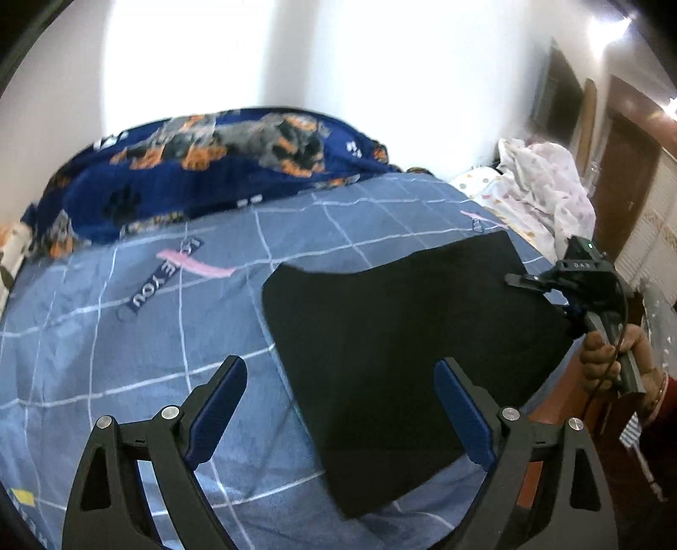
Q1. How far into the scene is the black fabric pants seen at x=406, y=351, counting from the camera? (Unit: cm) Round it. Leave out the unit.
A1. 24

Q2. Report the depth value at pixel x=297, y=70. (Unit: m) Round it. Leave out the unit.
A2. 0.45

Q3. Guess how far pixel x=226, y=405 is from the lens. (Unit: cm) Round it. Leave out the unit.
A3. 9

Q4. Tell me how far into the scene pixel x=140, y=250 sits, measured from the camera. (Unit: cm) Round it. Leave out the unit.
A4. 31

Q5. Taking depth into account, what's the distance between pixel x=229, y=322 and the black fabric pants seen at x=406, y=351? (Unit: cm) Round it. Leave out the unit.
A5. 18

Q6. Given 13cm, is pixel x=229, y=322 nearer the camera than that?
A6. no

